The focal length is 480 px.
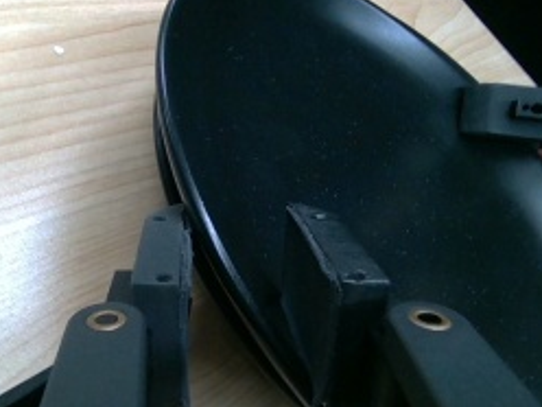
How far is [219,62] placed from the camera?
17.6 centimetres

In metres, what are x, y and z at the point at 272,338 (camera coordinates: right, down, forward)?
(0.000, 0.026, 0.093)

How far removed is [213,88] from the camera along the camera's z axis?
170mm

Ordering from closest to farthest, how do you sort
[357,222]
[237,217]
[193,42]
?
[237,217]
[193,42]
[357,222]

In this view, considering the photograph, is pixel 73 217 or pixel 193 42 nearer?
pixel 73 217

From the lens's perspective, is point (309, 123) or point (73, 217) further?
point (309, 123)

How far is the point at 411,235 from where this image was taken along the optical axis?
8.17 inches

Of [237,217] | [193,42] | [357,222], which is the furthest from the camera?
[357,222]

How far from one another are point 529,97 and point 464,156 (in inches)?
1.41

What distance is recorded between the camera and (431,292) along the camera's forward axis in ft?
0.641

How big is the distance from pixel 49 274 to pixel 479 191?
19.1 cm

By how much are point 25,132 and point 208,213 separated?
8.5 cm

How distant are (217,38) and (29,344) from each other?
12.4cm

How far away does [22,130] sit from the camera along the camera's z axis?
0.147m

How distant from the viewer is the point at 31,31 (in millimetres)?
169

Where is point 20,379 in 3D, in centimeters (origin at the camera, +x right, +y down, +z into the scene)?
(-6.4, 4.5, 11.2)

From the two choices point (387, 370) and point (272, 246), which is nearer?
point (387, 370)

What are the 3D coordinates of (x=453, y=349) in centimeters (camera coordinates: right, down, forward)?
(2.4, 1.9, 6.7)

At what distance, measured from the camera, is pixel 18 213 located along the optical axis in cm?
13.2

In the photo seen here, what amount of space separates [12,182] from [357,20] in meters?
0.173

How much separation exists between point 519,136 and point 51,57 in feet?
0.665

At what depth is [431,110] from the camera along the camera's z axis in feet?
0.786

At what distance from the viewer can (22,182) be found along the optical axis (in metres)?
0.138
